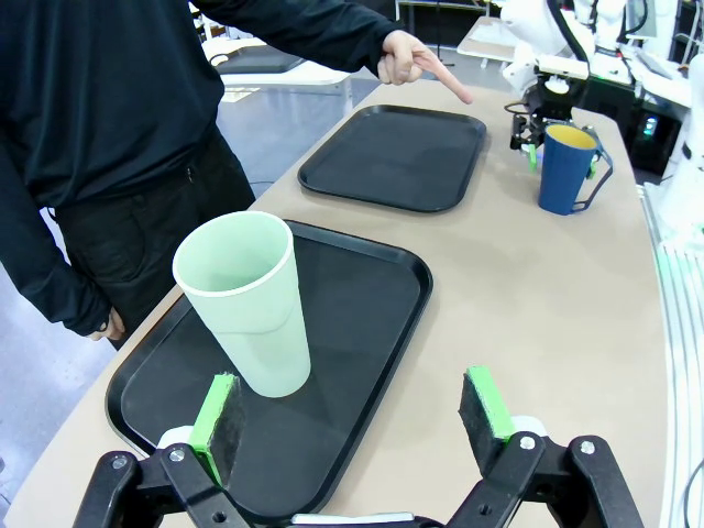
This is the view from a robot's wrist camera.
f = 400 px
Measured from the camera, the point at (x=614, y=55) sits behind the point at (x=696, y=300) by 81.5 cm.
In the real scene, the point at (x=696, y=300) and the point at (x=515, y=26) are separated by 60.9 cm, point to point.
The distance from the camera to the point at (x=188, y=438) is 10.1 cm.
Looking through the camera, the point at (x=260, y=329) is about 27.6 cm away.
Looking at the point at (x=563, y=50) and the point at (x=293, y=479), what sits nearer the lens is the point at (x=293, y=479).
Measured from the camera, the point at (x=515, y=26) is 54.1 cm away.
Measured in 3D, the distance from the point at (x=260, y=329) to the point at (x=614, y=55) is 198.9 cm.
